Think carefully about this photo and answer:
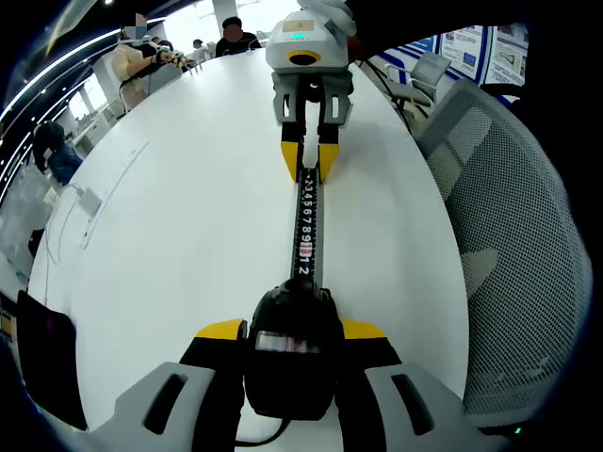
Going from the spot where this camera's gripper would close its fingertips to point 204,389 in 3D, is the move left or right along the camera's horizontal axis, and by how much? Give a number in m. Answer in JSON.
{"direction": "left", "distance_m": 0.035}

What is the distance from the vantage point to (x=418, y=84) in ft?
4.246

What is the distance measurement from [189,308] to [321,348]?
156 mm

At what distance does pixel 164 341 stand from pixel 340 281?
194mm

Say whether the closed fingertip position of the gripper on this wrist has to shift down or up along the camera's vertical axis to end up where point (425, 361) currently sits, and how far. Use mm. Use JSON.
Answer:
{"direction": "down", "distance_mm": 64}

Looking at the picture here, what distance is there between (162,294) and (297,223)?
17.1 centimetres

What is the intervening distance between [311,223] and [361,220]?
0.181ft

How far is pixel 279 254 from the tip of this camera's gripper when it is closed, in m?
0.089

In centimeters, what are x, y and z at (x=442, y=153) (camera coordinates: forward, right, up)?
(24.4, 23.7, 12.5)

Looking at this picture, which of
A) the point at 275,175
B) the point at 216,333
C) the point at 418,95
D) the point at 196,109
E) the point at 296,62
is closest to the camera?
the point at 216,333

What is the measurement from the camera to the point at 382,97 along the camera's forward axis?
378 millimetres

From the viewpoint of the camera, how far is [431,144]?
0.259 m

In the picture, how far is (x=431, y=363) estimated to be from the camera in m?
0.125

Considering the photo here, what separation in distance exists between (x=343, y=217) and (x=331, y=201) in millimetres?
26

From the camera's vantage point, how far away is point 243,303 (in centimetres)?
17.2

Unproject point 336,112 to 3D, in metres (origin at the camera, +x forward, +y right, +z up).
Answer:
(0.183, 0.042, 0.126)

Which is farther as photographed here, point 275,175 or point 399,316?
point 275,175

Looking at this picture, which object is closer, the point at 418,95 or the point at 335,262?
the point at 335,262

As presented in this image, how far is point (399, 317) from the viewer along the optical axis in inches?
6.06

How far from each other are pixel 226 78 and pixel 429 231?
83.0 cm

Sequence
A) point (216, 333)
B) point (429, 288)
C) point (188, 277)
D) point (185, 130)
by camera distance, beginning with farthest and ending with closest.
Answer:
point (185, 130) > point (188, 277) > point (429, 288) > point (216, 333)

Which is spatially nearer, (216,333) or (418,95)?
(216,333)

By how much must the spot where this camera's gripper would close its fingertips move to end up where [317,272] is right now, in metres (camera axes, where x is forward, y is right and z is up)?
(0.061, 0.014, 0.021)

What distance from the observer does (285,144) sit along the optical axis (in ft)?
0.688

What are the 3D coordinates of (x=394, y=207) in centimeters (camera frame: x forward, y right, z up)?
(21.3, 11.3, 2.7)

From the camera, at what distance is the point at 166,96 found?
625 mm

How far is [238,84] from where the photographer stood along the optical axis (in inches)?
19.89
